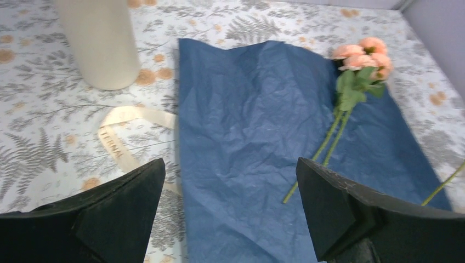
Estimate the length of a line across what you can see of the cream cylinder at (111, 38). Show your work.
Actual span ≈ 8.7 cm
Edge pixels: (71, 48), (133, 34)
Apparent span = sqrt((133 - 71)^2 + (48 - 34)^2) = 64 px
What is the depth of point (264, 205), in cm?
39.3
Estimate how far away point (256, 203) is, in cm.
39.1
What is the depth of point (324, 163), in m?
0.453
